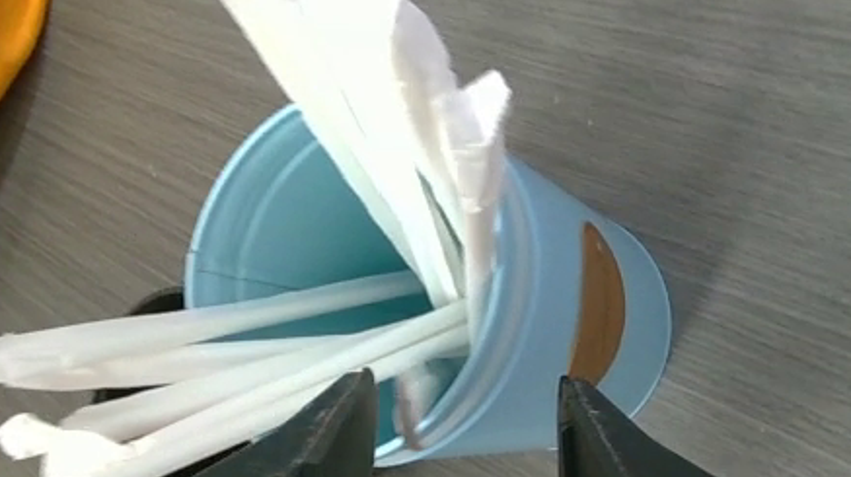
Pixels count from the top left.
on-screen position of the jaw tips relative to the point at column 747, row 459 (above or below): above
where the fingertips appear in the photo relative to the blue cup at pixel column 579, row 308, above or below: below
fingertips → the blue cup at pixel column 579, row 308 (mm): 80
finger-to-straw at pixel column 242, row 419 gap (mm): 78
